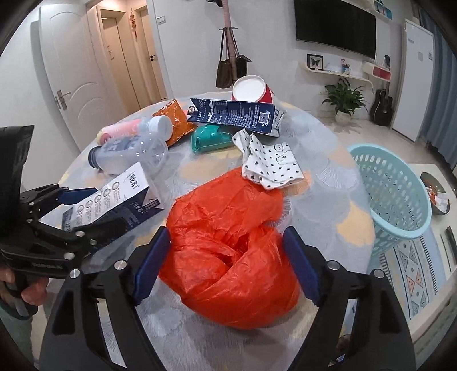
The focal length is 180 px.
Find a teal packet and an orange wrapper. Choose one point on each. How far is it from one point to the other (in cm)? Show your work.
Teal packet: at (210, 138), depth ≈ 21.8 cm
Orange wrapper: at (174, 123), depth ≈ 25.9 cm
Difference across the image ≈ 7.4 cm
Depth difference = 25.9 − 21.8 = 4.1 cm
Distance = √(difference across the image² + depth difference²) = √(7.4² + 4.1²) = 8.5 cm
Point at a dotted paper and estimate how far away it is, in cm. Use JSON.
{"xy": [268, 160], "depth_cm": 16.9}
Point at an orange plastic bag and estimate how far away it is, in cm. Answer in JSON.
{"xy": [231, 251], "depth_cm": 10.3}
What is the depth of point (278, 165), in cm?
16.3
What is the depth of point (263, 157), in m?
0.169
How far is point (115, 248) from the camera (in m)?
0.148
